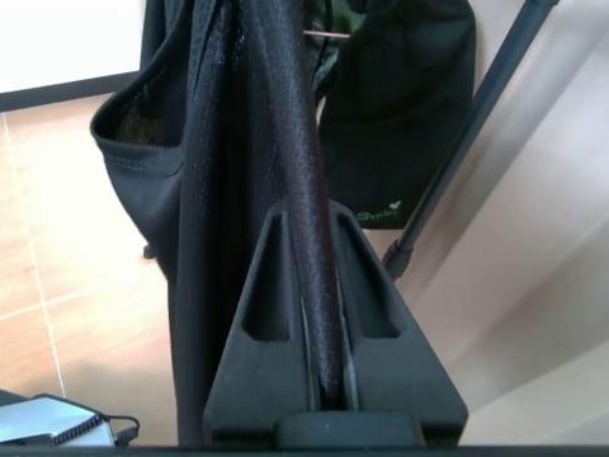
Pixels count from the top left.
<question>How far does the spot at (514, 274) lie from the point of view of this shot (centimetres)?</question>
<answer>72</answer>
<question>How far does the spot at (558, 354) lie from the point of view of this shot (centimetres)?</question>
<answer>69</answer>
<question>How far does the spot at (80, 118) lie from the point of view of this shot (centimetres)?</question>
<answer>175</answer>
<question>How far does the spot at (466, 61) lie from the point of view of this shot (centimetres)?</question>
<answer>62</answer>
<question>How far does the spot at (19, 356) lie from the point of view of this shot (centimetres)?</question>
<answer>108</answer>
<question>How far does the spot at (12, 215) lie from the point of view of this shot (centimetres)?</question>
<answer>136</answer>
